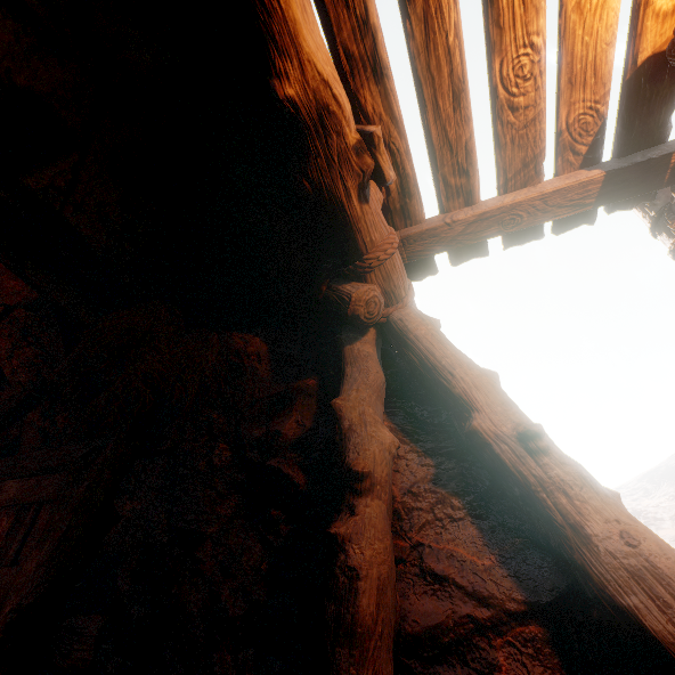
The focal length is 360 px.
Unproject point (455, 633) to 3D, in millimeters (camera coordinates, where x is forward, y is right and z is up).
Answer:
(1739, 576, -1439)

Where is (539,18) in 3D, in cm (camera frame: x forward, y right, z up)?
(215, 120, 188)

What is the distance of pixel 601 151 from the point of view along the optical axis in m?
2.64

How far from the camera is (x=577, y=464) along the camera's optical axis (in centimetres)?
176

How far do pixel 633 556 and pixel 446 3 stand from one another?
9.77 feet

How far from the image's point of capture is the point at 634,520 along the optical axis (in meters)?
1.59

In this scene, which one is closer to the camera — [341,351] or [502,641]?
[502,641]

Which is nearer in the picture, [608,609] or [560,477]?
[608,609]

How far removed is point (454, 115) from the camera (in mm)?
2520

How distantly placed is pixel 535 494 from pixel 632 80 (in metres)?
2.67

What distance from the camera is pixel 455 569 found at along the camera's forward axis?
1.90 meters

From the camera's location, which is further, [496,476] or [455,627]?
[496,476]

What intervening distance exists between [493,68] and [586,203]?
4.00 feet

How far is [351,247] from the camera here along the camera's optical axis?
2661 millimetres

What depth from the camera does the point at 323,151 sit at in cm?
223

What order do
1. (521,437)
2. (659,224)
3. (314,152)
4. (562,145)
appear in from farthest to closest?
(659,224) → (562,145) → (314,152) → (521,437)

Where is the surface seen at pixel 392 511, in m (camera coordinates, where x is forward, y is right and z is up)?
(2.22, 0.34, -1.07)

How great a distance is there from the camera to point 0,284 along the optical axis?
135 inches

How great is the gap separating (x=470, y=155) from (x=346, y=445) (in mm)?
2268

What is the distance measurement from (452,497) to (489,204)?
2.19m

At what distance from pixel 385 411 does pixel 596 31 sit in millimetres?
2764

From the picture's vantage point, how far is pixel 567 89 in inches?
94.2

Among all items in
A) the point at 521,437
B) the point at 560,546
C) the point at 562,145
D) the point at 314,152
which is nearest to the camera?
the point at 560,546
